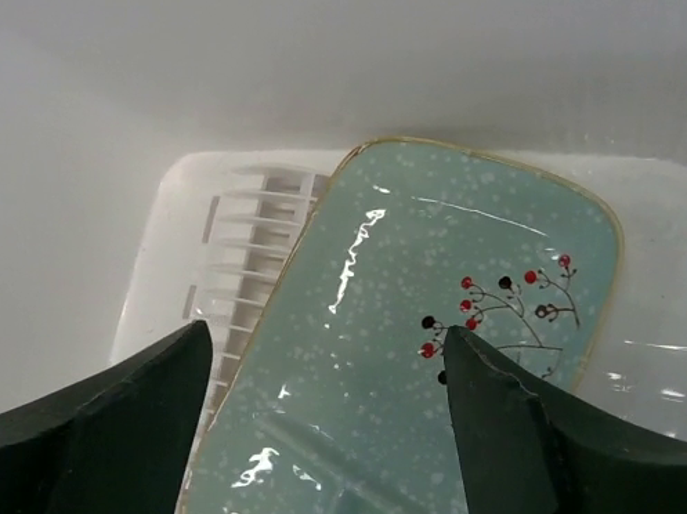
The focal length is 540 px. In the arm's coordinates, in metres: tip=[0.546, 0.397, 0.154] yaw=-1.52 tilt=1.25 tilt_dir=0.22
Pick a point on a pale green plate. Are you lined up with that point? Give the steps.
Pale green plate: pixel (325, 495)
Going straight down, the gripper lands at: (432, 380)
Gap right in the picture ≈ -0.048 m
Gap up in the picture ≈ -0.047 m
Picture right, in the arm's axes = (cos(yaw), sin(yaw)) = (cos(-1.52), sin(-1.52)) = (0.051, -0.999)
Picture up, in the arm's axes = (-sin(yaw), cos(yaw)) = (0.999, 0.051)
Move = gap right * picture right + gap up * picture up = -0.048 * (0.051, -0.999) + (-0.047) * (0.999, 0.051) = (-0.049, 0.046) m
Goal = tip + move = (0.546, 0.397) + (-0.049, 0.046) = (0.497, 0.443) m
Length of the move = sqrt((-0.049)^2 + 0.046^2) = 0.067 m
Lined up (within 0.02 m)? 0.067 >= 0.02, so no
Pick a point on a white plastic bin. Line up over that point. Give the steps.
White plastic bin: pixel (101, 84)
Going straight down, the gripper lands at: (432, 380)
Gap right in the picture ≈ -0.145 m
Gap up in the picture ≈ 0.149 m
Picture right, in the arm's axes = (cos(yaw), sin(yaw)) = (cos(-1.52), sin(-1.52)) = (0.051, -0.999)
Picture up, in the arm's axes = (-sin(yaw), cos(yaw)) = (0.999, 0.051)
Move = gap right * picture right + gap up * picture up = -0.145 * (0.051, -0.999) + 0.149 * (0.999, 0.051) = (0.141, 0.152) m
Goal = tip + move = (0.546, 0.397) + (0.141, 0.152) = (0.687, 0.549) m
Length of the move = sqrt(0.141^2 + 0.152^2) = 0.207 m
Lined up already (within 0.02 m)? 0.207 >= 0.02, so no
